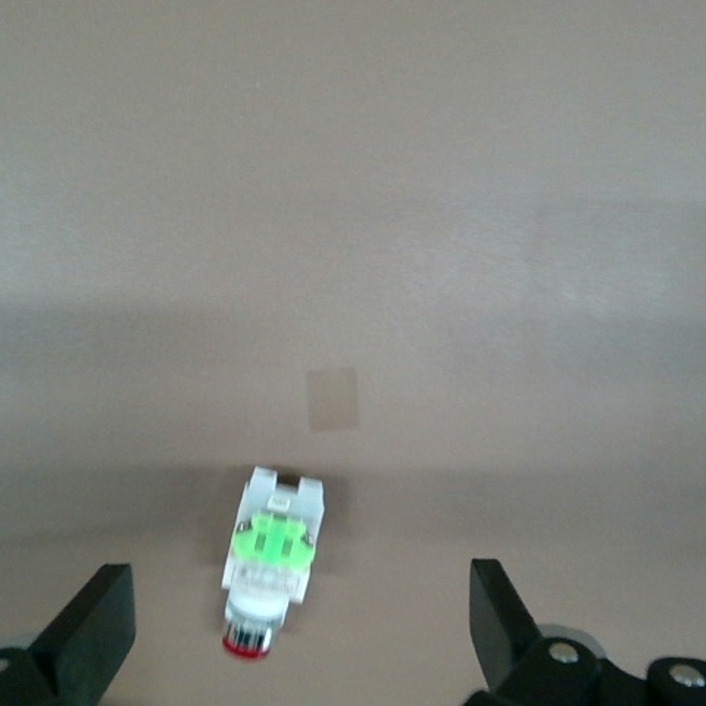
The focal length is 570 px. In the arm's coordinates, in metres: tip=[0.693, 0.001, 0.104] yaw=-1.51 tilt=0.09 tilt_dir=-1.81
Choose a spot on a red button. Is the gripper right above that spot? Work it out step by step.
Red button: pixel (271, 559)
Spot straight below the gripper: (301, 463)
Error right in the picture ~ -0.014 m
Error up in the picture ~ -0.034 m
Picture right, in the arm's axes = (cos(yaw), sin(yaw)) = (cos(-1.51), sin(-1.51)) = (0.061, -0.998)
Picture up, in the arm's axes = (-sin(yaw), cos(yaw)) = (0.998, 0.061)
Move = error right * picture right + error up * picture up = -0.014 * (0.061, -0.998) + (-0.034) * (0.998, 0.061) = (-0.035, 0.012) m
Target = tip + move = (0.693, 0.001) + (-0.035, 0.012) = (0.658, 0.013) m
Distance to move = sqrt((-0.035)**2 + 0.012**2) = 0.037 m
Lined up (within 0.02 m)? 0.037 >= 0.02, so no
